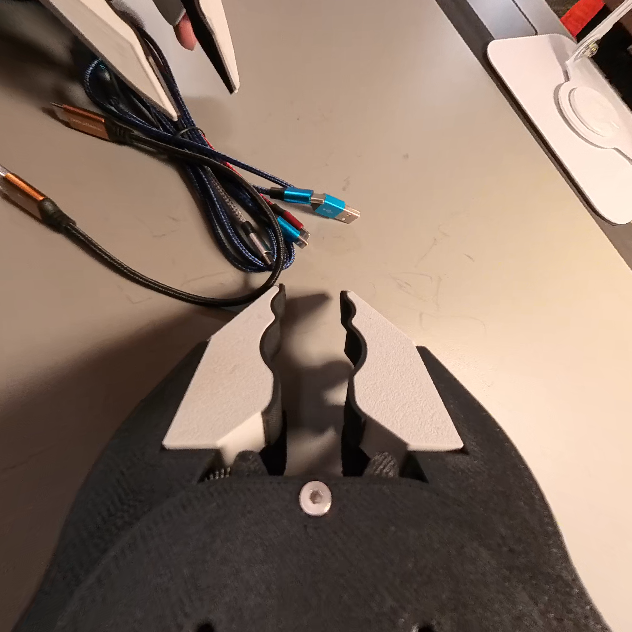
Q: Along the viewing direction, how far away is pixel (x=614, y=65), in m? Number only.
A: 1.025
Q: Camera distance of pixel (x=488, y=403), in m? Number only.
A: 0.168
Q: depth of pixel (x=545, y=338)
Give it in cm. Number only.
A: 19.4
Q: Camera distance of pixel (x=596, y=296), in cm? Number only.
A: 21.8
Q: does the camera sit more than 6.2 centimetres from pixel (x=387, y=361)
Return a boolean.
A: True
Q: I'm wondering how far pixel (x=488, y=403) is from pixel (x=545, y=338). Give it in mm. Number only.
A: 74
